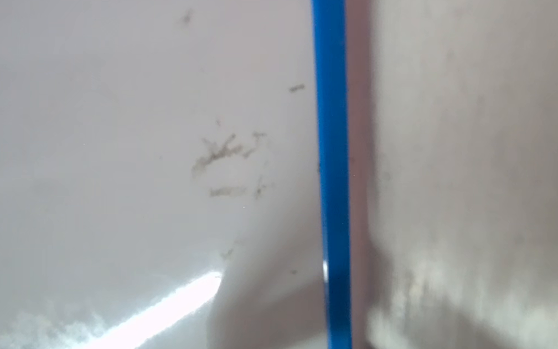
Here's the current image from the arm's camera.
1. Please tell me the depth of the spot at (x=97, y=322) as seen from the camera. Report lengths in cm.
It's roughly 11.2 cm from the lens.
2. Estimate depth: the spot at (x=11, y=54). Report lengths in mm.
Roughly 89 mm.
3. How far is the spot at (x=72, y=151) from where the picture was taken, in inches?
Estimated at 3.7 in.
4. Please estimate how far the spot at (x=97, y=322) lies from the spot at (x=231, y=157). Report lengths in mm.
About 68 mm apart.
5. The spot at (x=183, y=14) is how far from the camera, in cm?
Close to 7.7 cm.
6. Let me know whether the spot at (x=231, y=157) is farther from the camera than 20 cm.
no
